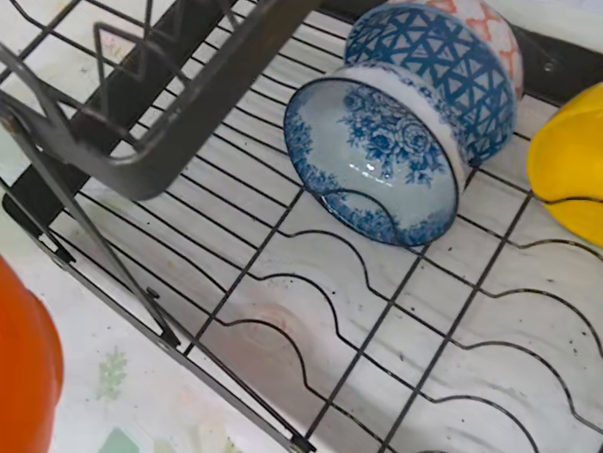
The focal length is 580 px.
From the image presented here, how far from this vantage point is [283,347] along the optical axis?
375 millimetres

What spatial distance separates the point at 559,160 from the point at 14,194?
34.8 cm

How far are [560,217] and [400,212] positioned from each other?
0.314 feet

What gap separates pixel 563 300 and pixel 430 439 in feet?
0.351

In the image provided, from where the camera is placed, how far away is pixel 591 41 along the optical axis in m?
0.482

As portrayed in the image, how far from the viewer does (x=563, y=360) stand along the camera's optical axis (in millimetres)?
353

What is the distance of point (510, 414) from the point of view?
341 millimetres

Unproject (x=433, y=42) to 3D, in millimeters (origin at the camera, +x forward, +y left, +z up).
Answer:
(333, -69, 92)

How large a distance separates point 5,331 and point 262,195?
0.996 ft

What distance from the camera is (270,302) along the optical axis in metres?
0.390

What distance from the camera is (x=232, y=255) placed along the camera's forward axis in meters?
0.408

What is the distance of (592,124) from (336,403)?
20.8cm

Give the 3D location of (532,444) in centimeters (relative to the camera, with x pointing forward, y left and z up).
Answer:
(33.1, -12.2, -11.3)

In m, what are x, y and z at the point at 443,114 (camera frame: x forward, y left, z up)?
(0.321, -0.071, 0.053)

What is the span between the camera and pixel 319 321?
0.381 meters

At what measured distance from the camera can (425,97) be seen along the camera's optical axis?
318 mm

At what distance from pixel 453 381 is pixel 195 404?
0.160m

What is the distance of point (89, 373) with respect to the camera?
38.0cm
